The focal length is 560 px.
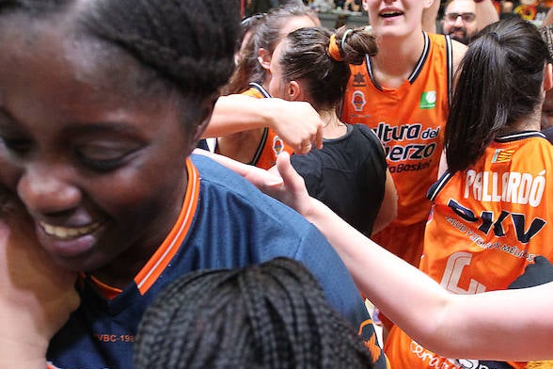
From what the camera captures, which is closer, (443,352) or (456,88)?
(443,352)

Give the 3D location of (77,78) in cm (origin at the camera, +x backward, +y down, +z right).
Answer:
(-57, -11, -20)

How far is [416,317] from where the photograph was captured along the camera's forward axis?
103 centimetres

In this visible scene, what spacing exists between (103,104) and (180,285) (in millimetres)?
203

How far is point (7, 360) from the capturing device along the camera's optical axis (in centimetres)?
75

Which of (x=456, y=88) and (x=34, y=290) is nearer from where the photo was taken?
(x=34, y=290)

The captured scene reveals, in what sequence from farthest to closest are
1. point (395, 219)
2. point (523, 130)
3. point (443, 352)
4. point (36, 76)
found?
point (395, 219) > point (523, 130) > point (443, 352) > point (36, 76)

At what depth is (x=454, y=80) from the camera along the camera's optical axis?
2.13 meters

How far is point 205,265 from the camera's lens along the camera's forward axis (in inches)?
31.4

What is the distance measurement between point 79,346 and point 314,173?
3.17 feet

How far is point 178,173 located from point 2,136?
0.20 metres

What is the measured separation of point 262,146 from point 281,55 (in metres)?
0.31

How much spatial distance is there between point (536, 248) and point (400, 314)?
681mm

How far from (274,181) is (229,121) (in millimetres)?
239

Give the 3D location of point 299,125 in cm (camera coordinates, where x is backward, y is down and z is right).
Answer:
(-122, -13, 5)

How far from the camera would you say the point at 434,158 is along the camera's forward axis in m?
2.21

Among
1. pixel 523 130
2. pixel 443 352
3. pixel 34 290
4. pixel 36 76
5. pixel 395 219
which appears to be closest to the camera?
pixel 36 76

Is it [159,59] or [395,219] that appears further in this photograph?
[395,219]

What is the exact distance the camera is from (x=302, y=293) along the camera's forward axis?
20.3 inches

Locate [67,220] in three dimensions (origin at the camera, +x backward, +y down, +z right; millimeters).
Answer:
(-658, 43, -243)

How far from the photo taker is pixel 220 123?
1284mm

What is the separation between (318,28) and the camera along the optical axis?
195 cm

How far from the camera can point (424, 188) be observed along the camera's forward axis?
2259 mm
